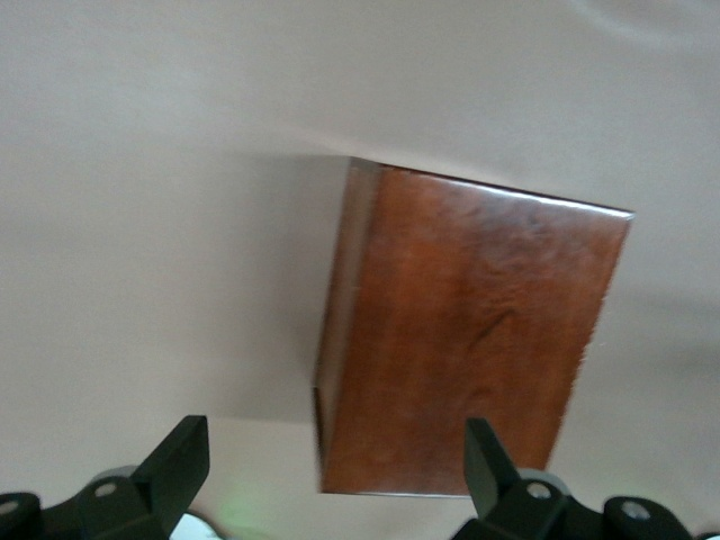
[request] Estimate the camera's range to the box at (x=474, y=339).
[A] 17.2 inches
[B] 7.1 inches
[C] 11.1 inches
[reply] A
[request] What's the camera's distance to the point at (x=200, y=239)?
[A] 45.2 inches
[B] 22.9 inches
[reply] B
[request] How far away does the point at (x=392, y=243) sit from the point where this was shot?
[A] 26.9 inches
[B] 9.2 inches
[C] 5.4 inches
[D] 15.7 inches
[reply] D
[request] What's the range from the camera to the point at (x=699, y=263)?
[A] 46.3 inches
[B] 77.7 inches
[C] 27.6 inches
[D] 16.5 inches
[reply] C
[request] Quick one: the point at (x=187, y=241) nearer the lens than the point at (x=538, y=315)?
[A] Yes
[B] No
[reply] B
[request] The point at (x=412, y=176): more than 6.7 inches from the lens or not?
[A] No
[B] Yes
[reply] B
